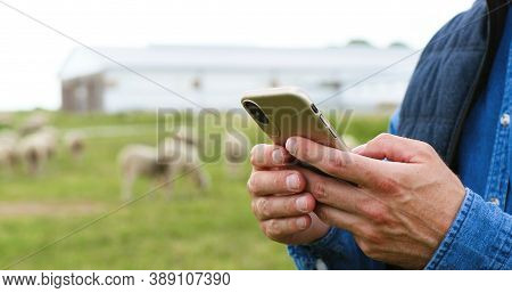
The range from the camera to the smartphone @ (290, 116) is 1001 millimetres.
